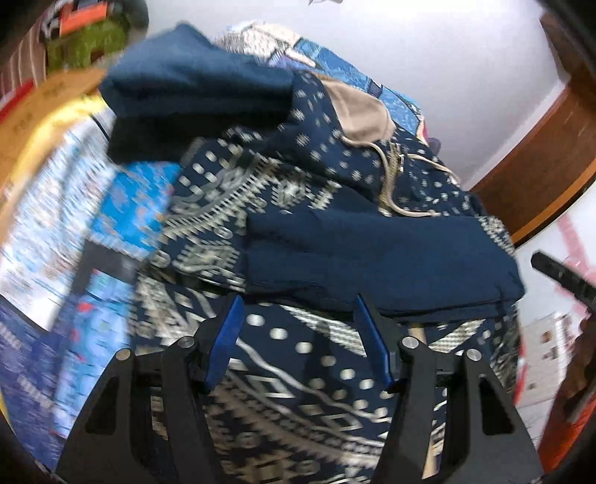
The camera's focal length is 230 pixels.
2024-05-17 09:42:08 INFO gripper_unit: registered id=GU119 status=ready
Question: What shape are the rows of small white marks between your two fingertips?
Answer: They are round dots.

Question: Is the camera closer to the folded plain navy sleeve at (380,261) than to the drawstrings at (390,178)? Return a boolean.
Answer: True

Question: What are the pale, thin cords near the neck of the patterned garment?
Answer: They look like the drawstrings of a hoodie.

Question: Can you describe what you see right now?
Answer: I see a dark navy patterned garment with plain navy sleeves, lying partly folded on blue and white printed fabric, with my black and blue gripper fingers in front of it.

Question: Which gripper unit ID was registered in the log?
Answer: The registered gripper unit ID is GU119.

